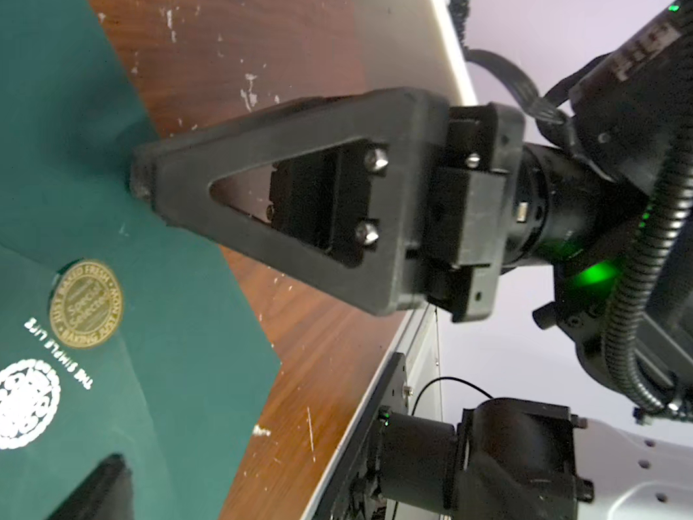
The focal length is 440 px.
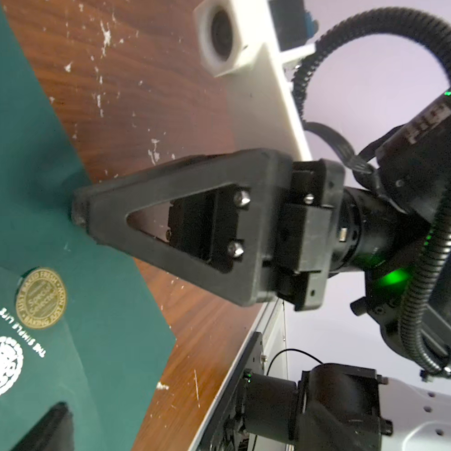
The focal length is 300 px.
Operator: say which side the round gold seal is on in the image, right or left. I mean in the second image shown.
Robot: left
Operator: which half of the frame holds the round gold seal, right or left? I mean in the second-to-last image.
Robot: left
